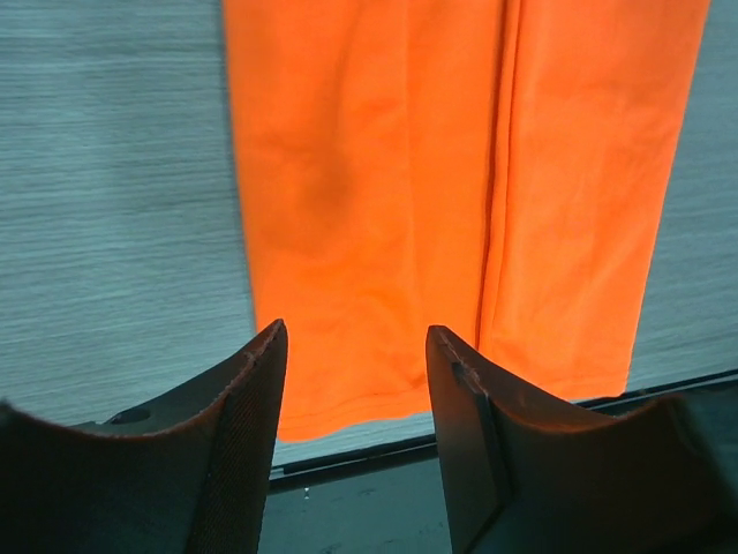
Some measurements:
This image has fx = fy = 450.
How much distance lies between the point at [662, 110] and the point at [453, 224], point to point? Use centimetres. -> About 14 centimetres
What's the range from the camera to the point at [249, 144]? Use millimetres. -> About 204 millimetres
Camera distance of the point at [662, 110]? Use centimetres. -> About 26 centimetres
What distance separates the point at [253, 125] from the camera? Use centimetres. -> About 20 centimetres
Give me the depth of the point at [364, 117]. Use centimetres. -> About 21 centimetres
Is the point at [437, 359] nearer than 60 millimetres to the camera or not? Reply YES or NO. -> NO
